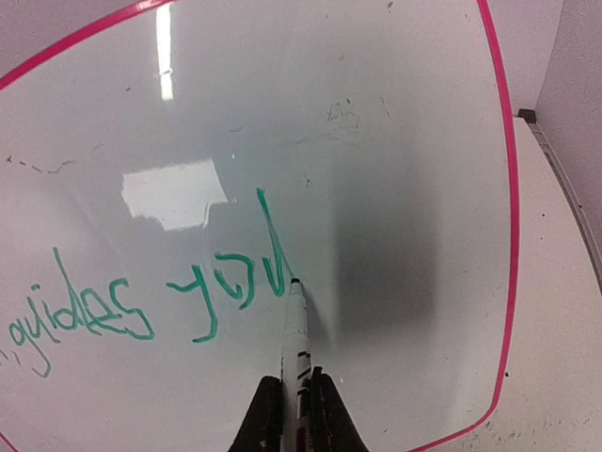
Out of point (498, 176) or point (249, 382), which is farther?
point (249, 382)

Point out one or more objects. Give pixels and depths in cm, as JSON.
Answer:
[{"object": "white marker", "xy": [296, 333], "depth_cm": 10.9}, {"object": "board", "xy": [395, 141], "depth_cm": 12.2}]

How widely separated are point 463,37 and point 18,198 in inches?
8.49

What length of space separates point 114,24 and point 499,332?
24.5cm

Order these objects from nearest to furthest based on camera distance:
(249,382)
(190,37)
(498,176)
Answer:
(190,37)
(498,176)
(249,382)

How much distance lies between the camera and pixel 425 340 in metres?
0.150

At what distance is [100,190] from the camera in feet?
0.391

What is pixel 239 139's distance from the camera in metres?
0.118

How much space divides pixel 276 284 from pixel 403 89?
3.76 inches

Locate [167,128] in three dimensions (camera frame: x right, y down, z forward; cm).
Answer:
(-4.9, -3.8, 11.5)

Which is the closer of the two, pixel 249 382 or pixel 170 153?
pixel 170 153

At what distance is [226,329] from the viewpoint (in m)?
0.140

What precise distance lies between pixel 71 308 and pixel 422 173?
177 mm

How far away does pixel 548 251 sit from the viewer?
0.892 feet

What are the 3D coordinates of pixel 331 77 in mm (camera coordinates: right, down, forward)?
(14, -57, 113)

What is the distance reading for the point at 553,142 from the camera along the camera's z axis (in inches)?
14.01

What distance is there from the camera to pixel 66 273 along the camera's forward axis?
5.06 inches

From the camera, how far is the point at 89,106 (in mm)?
109
